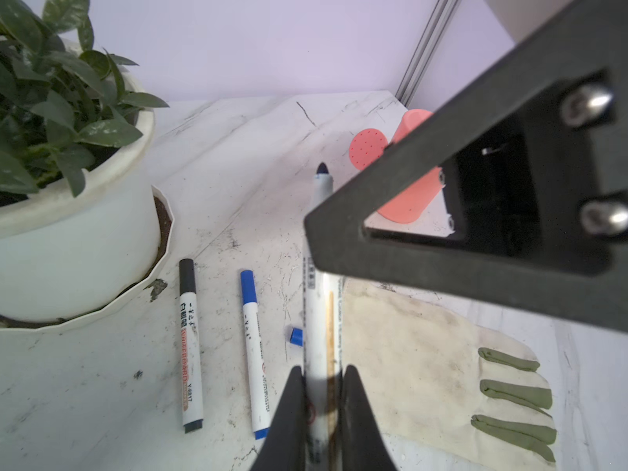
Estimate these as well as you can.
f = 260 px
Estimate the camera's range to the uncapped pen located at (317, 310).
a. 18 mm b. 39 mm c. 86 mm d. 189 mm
c. 86 mm
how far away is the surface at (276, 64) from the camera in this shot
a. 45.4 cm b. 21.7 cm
a. 45.4 cm
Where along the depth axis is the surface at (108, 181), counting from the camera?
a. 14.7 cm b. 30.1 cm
a. 14.7 cm
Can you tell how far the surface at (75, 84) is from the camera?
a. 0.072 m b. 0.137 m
b. 0.137 m
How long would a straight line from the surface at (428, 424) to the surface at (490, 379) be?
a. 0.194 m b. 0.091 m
b. 0.091 m
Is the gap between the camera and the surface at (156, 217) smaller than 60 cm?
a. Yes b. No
a. Yes
